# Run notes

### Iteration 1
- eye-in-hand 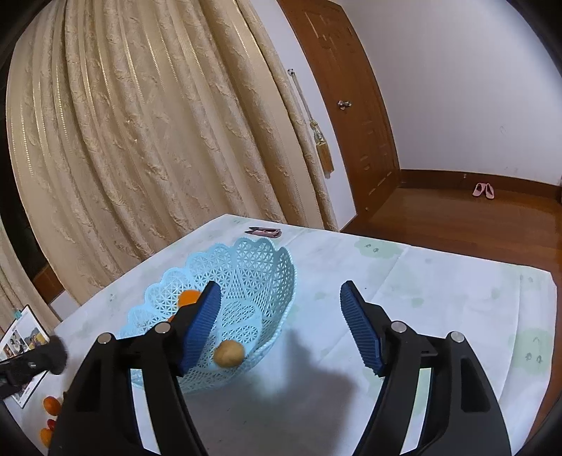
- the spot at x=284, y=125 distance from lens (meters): 0.84
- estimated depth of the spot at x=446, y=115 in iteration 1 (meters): 1.31

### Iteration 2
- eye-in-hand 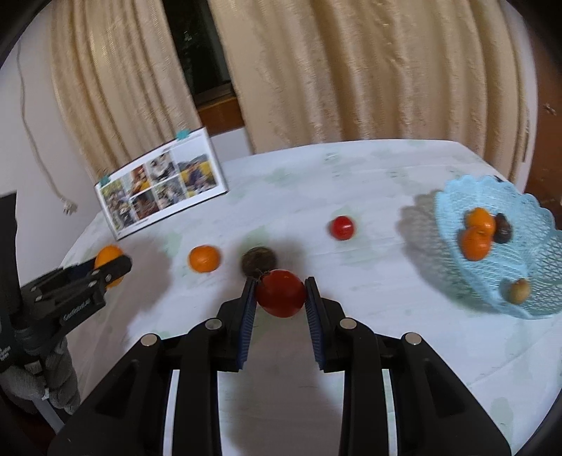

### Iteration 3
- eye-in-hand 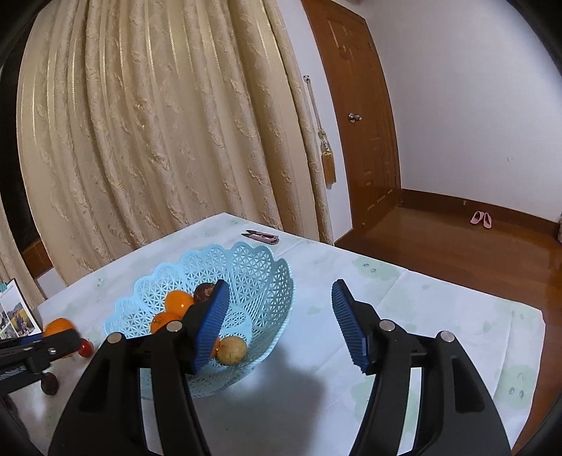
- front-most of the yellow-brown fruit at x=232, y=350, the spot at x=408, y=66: yellow-brown fruit at x=232, y=350
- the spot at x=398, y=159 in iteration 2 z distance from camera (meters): 0.37
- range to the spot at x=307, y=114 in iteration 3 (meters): 0.85
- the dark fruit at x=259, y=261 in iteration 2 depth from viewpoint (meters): 0.23
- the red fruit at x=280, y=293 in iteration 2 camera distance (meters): 0.11
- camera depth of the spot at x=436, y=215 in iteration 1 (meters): 1.41
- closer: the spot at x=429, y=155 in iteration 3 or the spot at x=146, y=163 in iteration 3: spot at x=146, y=163 in iteration 3
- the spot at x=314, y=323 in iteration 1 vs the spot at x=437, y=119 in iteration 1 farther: spot at x=437, y=119 in iteration 1
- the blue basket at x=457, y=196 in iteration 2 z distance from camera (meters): 0.20
